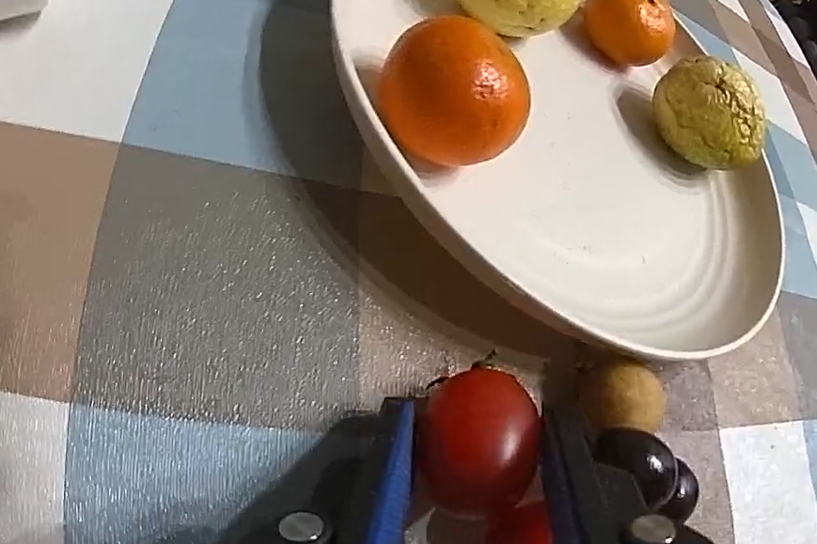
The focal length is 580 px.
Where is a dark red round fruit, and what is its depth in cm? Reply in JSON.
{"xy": [479, 419], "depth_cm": 11.3}
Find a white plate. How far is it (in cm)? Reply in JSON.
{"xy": [636, 250], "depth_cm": 19.9}
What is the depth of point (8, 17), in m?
0.11
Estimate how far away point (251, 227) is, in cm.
13.3
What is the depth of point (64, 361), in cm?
9.7
